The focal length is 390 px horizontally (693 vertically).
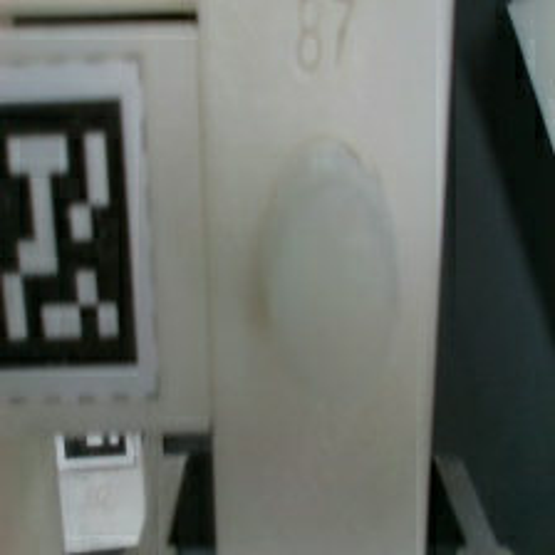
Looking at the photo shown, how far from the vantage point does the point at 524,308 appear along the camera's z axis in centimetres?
16.3

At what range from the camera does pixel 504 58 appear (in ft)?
0.485

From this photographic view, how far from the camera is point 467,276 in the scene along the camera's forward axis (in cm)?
16.1

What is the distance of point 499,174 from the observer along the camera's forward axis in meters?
0.154

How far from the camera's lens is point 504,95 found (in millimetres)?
150

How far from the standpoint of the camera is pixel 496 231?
0.516 feet

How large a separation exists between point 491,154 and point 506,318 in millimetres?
40

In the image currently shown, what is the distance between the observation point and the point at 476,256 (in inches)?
6.26

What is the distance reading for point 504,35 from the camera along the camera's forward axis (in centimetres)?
14.7

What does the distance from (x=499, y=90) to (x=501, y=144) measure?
12 millimetres

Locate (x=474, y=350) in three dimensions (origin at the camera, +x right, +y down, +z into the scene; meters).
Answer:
(0.082, 0.019, 0.168)

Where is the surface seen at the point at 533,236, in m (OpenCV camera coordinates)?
(0.101, -0.008, 0.157)

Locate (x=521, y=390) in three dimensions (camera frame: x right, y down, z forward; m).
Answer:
(0.103, 0.028, 0.169)

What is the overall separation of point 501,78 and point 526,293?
51mm

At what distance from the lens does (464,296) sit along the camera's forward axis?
0.536 feet
